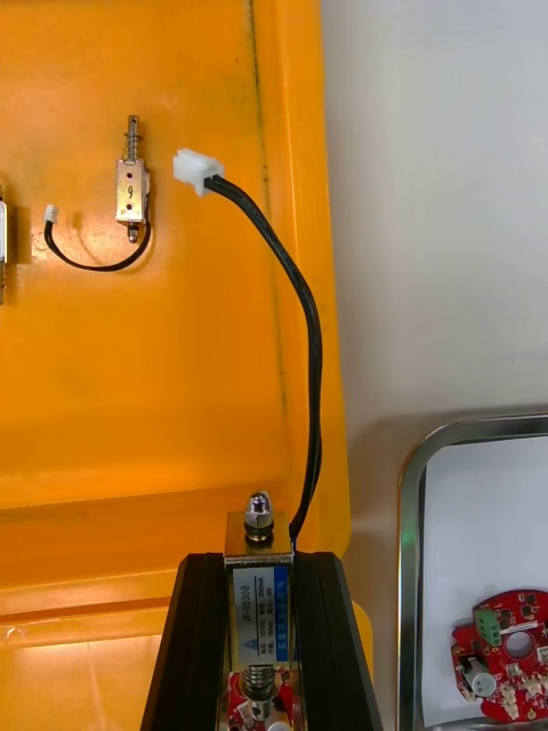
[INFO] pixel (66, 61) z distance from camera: 22.2 centimeters.
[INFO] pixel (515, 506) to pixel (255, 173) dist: 25.8 centimeters.
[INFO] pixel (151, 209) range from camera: 23.8 centimeters.
